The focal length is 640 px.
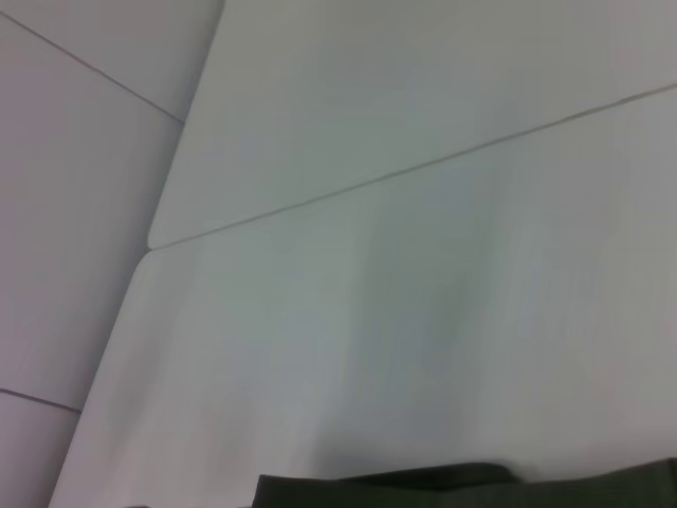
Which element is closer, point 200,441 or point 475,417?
point 475,417

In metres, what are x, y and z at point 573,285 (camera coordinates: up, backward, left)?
(-0.014, -0.315, -0.112)

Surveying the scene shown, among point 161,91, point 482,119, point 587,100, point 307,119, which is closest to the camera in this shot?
point 587,100

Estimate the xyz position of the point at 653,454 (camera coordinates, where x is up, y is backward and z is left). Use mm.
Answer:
(-79, -257, -123)

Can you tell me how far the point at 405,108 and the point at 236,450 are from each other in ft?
0.926

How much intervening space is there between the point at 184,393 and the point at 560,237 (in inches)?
14.32

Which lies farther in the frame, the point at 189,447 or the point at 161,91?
the point at 161,91

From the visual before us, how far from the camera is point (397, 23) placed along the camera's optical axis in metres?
0.539

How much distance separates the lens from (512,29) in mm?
426

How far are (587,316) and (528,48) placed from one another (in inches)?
7.55

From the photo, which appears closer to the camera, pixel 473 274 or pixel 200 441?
pixel 473 274

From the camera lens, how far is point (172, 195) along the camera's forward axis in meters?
0.776

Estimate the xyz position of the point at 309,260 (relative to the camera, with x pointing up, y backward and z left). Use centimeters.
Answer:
(-0.3, -49.8, 2.8)

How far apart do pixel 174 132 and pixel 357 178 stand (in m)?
0.442

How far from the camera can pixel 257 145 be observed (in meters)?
0.652

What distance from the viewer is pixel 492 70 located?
0.425m

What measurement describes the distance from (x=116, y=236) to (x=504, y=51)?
53.9 cm

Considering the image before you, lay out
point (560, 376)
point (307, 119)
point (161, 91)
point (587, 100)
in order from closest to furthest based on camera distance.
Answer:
1. point (560, 376)
2. point (587, 100)
3. point (307, 119)
4. point (161, 91)

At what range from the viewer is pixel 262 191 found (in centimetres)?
60.4

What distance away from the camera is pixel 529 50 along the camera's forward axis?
40.7cm

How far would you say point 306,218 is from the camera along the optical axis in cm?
52.6

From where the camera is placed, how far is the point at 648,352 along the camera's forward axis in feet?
0.903

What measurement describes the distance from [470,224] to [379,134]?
0.142m
